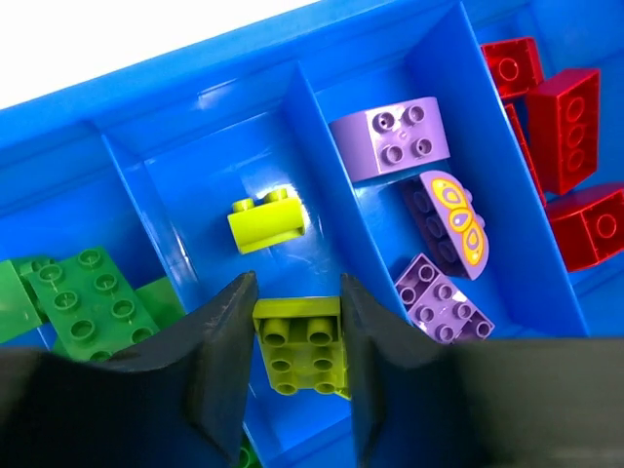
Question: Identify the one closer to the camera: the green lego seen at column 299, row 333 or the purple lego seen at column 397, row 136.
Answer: The green lego, by the look of it.

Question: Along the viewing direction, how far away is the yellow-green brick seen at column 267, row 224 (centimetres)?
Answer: Roughly 16.6cm from the viewpoint.

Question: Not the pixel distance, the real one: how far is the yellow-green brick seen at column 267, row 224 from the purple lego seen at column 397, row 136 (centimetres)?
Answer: It's about 7.6cm.

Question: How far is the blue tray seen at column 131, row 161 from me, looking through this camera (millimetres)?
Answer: I'd estimate 163mm.

